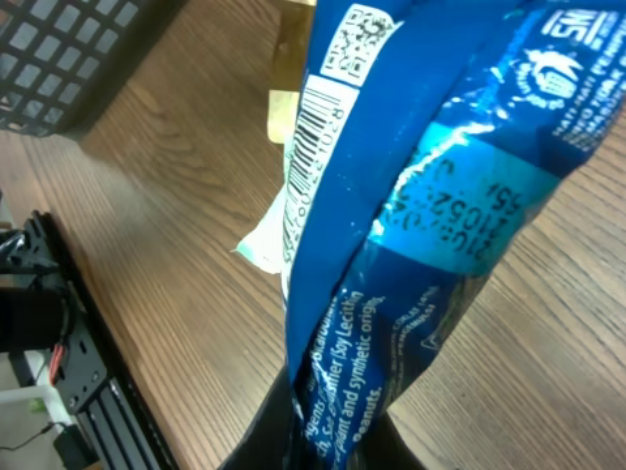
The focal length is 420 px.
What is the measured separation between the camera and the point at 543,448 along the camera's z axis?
0.864 ft

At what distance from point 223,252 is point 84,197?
0.766ft

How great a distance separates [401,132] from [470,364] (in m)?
0.272

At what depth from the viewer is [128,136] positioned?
0.500 m

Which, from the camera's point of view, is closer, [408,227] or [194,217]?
[408,227]

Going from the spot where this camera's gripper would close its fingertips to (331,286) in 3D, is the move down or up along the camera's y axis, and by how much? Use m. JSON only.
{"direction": "up", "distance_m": 0.026}

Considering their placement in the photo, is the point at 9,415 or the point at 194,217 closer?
the point at 194,217

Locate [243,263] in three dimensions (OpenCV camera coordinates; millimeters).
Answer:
(-64, 26, 394)

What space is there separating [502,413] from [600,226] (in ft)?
0.454

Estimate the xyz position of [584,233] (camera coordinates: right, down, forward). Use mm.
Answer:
(179, -1, 272)

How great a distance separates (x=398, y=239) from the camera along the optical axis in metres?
0.060

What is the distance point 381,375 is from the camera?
68 millimetres

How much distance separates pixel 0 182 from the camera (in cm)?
61.7

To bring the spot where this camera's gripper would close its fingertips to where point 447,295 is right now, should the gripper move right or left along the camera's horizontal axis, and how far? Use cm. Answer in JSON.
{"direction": "right", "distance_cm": 1.9}

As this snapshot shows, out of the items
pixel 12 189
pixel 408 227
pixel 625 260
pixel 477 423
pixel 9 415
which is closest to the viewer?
pixel 408 227

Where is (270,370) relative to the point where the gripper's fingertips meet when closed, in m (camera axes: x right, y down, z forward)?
(-0.038, 0.081, 0.268)

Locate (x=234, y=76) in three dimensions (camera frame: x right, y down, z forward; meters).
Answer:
(-0.081, -0.164, 0.438)

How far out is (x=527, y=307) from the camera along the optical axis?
0.281 m

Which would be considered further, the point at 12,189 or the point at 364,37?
the point at 12,189

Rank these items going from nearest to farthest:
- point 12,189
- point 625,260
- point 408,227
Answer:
point 408,227 → point 625,260 → point 12,189

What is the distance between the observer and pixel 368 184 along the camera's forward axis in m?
0.062

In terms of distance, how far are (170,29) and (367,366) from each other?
0.534 meters

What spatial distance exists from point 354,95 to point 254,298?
0.331 metres

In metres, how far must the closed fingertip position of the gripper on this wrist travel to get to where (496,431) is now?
0.238

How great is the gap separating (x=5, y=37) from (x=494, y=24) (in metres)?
0.487

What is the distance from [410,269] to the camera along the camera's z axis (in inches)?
2.42

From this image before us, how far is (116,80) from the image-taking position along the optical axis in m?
0.506
